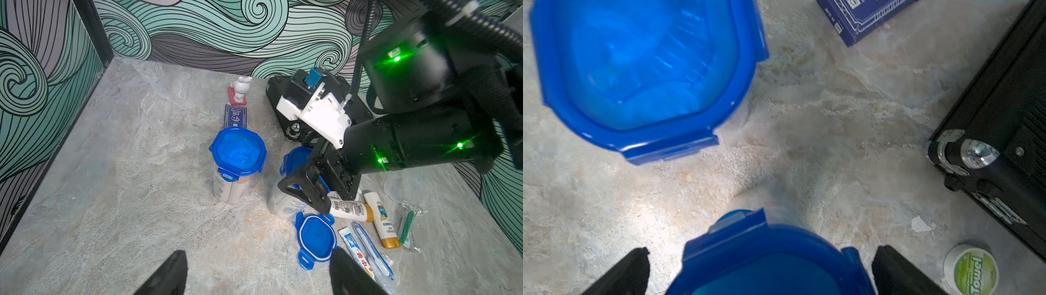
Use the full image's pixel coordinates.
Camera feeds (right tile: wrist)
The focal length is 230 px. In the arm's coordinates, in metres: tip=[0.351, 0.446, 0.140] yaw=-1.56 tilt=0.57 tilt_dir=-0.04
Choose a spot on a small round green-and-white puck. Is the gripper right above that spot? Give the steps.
Small round green-and-white puck: pixel (971, 272)
Where the gripper would land: (753, 198)
Offset right in the picture ≈ 0.208 m
Offset up in the picture ≈ -0.063 m
Picture right, in the arm's axes = (cos(yaw), sin(yaw)) = (cos(-1.56), sin(-1.56)) = (0.011, -1.000)
Picture up, in the arm's axes = (-sin(yaw), cos(yaw)) = (1.000, 0.011)
Move = offset right * picture right + offset up * picture up = 0.208 * (0.011, -1.000) + (-0.063) * (1.000, 0.011) = (-0.061, -0.209) m
New position = tip + move = (0.351, 0.446) + (-0.061, -0.209) = (0.290, 0.237) m
Length of the move = sqrt((-0.061)^2 + (-0.209)^2) = 0.218 m
Lined up (within 0.02 m)? 0.218 >= 0.02, so no
